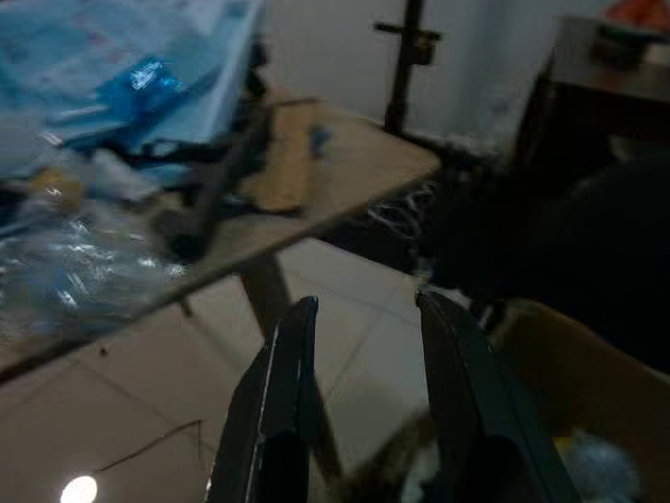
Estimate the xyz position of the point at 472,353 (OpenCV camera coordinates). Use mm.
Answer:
(25, 19, 80)

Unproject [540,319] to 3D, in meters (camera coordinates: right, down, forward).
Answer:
(0.223, 0.075, 0.472)

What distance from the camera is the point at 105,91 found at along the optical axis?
34.3 centimetres

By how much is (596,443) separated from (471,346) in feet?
1.52

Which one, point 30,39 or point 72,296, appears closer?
point 72,296

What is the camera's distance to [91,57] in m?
0.35

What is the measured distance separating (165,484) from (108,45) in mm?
804

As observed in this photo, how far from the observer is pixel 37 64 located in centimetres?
33.9

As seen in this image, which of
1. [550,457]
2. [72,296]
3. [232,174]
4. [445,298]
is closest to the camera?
[550,457]

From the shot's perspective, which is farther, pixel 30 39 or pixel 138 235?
pixel 30 39

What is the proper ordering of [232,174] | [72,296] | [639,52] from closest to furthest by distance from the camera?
[72,296] < [232,174] < [639,52]

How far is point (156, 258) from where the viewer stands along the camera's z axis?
0.26 metres

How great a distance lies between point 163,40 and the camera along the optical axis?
1.230ft

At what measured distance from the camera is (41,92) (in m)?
0.33

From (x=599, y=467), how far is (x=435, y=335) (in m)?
0.46

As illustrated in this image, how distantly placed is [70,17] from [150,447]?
81.7 centimetres

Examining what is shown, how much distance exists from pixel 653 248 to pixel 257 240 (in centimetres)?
43.2

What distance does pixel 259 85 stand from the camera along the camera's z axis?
47.9cm

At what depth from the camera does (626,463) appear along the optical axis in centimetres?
43.9

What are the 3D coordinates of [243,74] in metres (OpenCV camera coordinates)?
(-0.091, -0.176, 0.428)

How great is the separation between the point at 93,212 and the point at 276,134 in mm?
167

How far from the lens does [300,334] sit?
0.09 m
